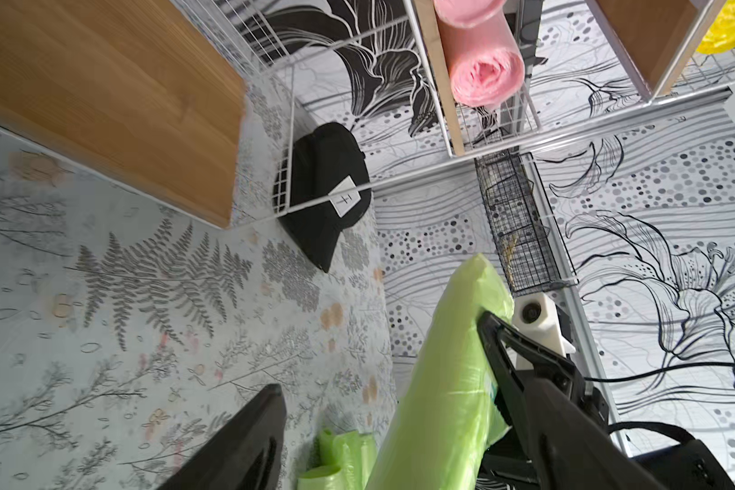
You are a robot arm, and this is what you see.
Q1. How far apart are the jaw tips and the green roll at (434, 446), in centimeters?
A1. 8.3

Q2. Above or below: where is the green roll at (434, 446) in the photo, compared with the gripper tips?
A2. below

